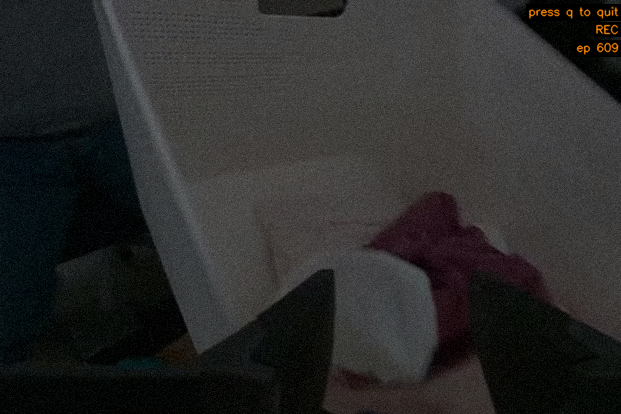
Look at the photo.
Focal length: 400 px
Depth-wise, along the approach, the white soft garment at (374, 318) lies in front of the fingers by 3.1 inches.
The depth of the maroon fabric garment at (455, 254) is 9.6 inches.
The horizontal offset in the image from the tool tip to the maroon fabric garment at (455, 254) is 1.9 inches right.
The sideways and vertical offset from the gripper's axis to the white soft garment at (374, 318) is 0.1 inches left and 2.5 inches down.
